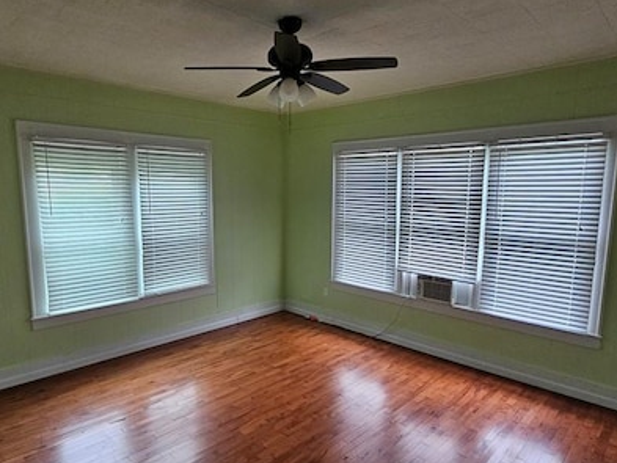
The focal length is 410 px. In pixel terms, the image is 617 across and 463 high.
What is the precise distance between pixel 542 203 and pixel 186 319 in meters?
3.64

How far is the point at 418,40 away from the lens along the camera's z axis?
2.81 meters

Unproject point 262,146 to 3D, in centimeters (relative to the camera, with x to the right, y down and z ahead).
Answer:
(-60, -105, 512)

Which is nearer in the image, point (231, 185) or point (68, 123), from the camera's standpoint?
point (68, 123)

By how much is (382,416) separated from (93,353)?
2689mm

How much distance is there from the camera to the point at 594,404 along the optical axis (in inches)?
131

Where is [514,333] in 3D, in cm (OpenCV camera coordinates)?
(178, 91, 371)

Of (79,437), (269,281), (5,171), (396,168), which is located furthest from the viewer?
(269,281)

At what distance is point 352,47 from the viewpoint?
2.92 metres

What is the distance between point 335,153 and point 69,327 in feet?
11.0

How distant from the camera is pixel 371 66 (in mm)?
2416

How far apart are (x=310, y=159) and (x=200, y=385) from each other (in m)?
2.99

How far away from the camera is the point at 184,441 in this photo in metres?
2.59

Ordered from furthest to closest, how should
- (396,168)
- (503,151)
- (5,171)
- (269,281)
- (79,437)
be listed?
1. (269,281)
2. (396,168)
3. (503,151)
4. (5,171)
5. (79,437)

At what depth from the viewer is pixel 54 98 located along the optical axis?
3.32 meters

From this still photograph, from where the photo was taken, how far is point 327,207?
502 cm

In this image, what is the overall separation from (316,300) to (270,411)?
2.33 meters

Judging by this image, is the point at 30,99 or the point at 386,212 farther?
the point at 386,212

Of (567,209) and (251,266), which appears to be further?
(251,266)

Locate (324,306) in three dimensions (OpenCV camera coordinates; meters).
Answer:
(0.17, 0.97, 5.16)

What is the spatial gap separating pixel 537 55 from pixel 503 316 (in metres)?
2.12

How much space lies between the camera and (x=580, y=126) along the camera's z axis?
10.8 feet

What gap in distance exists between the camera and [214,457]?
2.44 metres
